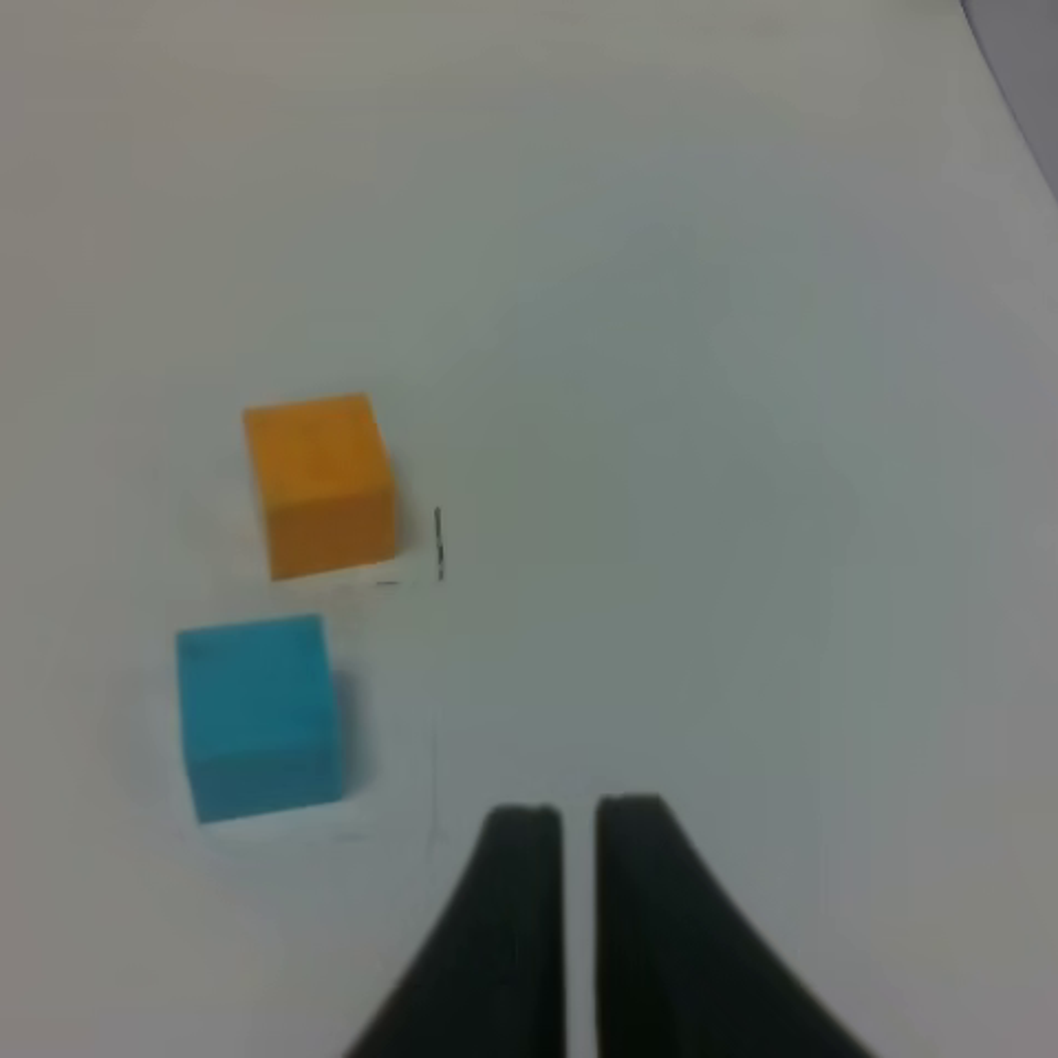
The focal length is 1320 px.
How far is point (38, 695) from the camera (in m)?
0.398
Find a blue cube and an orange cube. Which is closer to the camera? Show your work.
Blue cube: at (265, 717), depth ≈ 35.8 cm
Orange cube: at (325, 483), depth ≈ 40.5 cm
Compare the depths: 35.8 < 40.5
Closer: blue cube
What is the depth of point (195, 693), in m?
0.361
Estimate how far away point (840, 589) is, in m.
0.439
